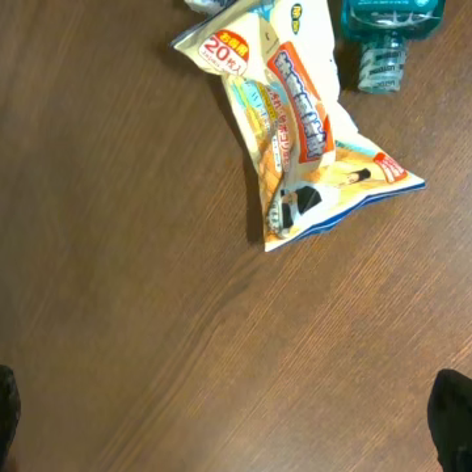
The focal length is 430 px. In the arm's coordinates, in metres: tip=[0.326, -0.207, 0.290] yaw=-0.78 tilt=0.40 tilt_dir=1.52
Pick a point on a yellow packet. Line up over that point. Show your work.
Yellow packet: at (261, 45)
Spot straight below the gripper: (311, 238)
Offset right in the picture: about -0.038 m
Offset up in the picture: about 0.142 m
Picture right, in the arm's axes = (cos(yaw), sin(yaw)) = (cos(-0.78), sin(-0.78)) = (0.711, -0.703)
Picture up, in the arm's axes = (-sin(yaw), cos(yaw)) = (0.703, 0.711)
Move = offset right * picture right + offset up * picture up = -0.038 * (0.711, -0.703) + 0.142 * (0.703, 0.711) = (0.073, 0.128) m
Target = tip + move = (0.326, -0.207) + (0.073, 0.128) = (0.399, -0.079) m
Distance to move = sqrt(0.073^2 + 0.128^2) = 0.147 m
Already lined up (within 0.02 m)? 0.147 >= 0.02, so no
